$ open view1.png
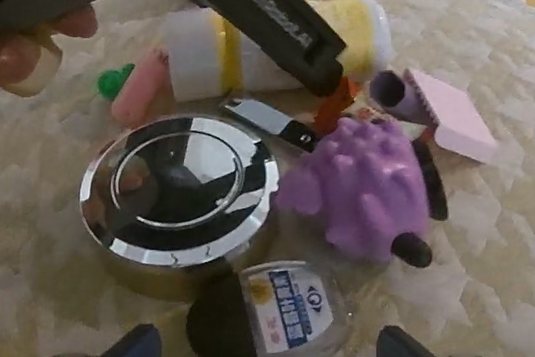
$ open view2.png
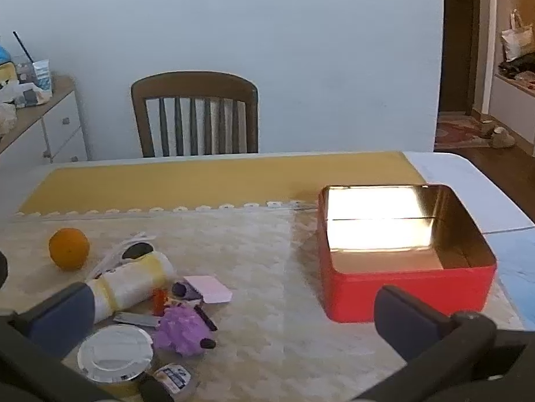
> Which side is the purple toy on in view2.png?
left
